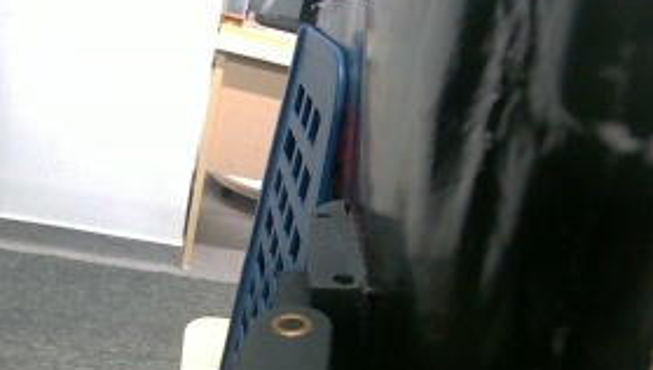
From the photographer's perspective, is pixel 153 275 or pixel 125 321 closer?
pixel 125 321

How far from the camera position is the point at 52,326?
1182 millimetres

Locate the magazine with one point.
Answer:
(537, 225)

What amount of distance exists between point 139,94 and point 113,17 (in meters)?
0.20

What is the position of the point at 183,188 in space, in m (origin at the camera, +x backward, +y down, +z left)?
(-1.483, 0.012, 0.420)

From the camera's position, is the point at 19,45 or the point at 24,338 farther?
the point at 19,45

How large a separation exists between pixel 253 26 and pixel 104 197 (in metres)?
0.66

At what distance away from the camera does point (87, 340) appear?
1.17 metres

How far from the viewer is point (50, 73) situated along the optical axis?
50.95 inches

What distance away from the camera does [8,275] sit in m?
1.31

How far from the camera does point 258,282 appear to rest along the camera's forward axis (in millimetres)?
216

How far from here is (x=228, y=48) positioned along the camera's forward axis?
1.34m

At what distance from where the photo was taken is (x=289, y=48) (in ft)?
4.54

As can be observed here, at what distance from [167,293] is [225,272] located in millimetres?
222

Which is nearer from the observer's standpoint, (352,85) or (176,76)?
(352,85)

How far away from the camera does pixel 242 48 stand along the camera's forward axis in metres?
1.35

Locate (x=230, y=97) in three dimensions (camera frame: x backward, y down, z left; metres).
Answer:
(-1.430, -0.243, 0.269)

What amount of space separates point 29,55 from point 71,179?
13.56 inches
